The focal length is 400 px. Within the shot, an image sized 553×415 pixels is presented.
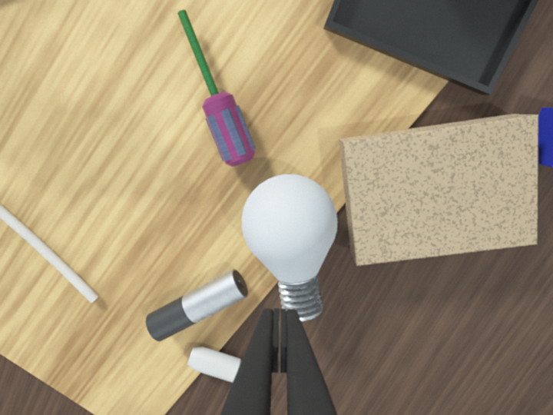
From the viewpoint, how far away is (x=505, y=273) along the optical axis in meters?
0.270

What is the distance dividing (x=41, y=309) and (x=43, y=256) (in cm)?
4.5

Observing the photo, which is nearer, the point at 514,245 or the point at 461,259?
the point at 514,245

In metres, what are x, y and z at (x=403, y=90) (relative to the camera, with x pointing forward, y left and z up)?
(0.242, -0.078, 0.072)

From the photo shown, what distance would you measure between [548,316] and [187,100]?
28.5 centimetres

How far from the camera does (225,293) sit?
0.843 ft

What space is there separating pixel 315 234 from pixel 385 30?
12.7 cm

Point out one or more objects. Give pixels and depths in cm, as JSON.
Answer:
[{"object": "bulb", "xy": [292, 237], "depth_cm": 20.8}, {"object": "screwdriver", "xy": [221, 110], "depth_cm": 22.9}, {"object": "box", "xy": [442, 189], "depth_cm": 22.7}, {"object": "plug", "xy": [213, 363], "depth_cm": 27.9}, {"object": "battery", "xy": [197, 305], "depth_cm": 26.0}]

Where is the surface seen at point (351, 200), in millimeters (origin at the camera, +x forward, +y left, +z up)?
(231, -44, 4)

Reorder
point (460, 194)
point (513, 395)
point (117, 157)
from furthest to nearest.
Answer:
point (513, 395), point (117, 157), point (460, 194)

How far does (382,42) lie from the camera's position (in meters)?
0.226

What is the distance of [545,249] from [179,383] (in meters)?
0.276

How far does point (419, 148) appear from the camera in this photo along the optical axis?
222 millimetres

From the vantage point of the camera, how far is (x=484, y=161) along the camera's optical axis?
222 mm

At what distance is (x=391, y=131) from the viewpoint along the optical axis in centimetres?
24.8

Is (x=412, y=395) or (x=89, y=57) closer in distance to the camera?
(x=89, y=57)

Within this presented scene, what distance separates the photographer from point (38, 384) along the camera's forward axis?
1.008 feet

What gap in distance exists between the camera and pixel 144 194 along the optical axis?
26.5cm
